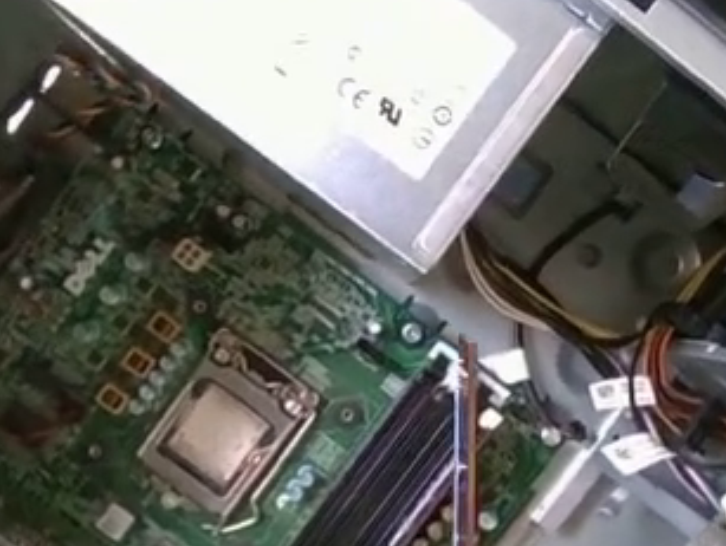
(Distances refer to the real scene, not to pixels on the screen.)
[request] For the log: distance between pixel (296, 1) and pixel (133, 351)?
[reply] Approximately 18.4 centimetres.
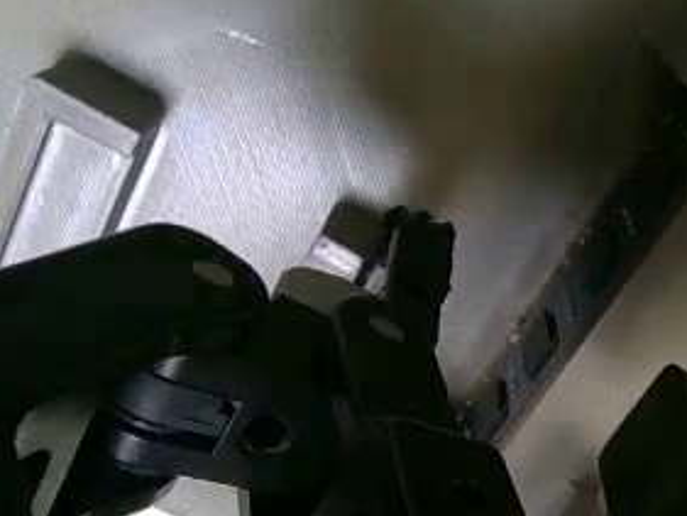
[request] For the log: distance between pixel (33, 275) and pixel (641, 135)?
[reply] Approximately 9.6 centimetres.
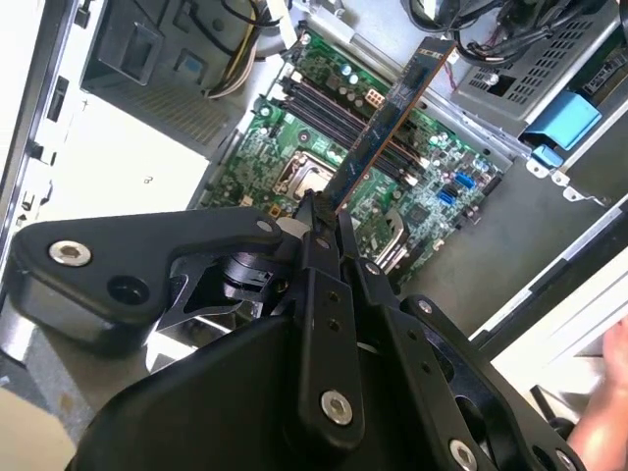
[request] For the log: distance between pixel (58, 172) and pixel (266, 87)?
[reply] Approximately 19.5 centimetres.
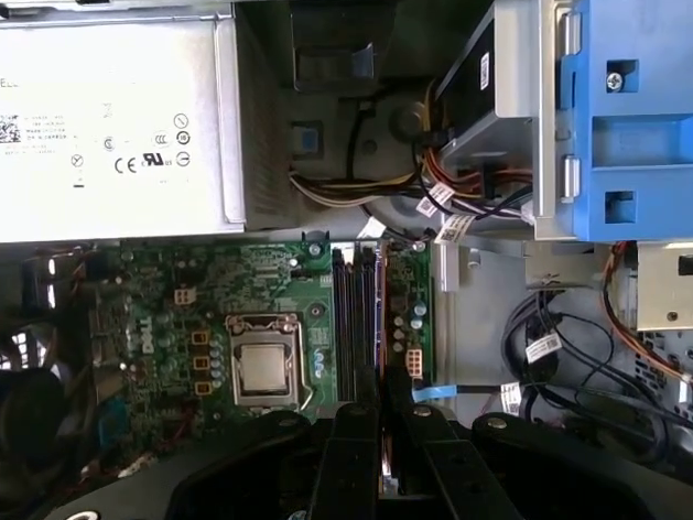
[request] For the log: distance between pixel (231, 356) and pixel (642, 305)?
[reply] Approximately 24.6 centimetres.
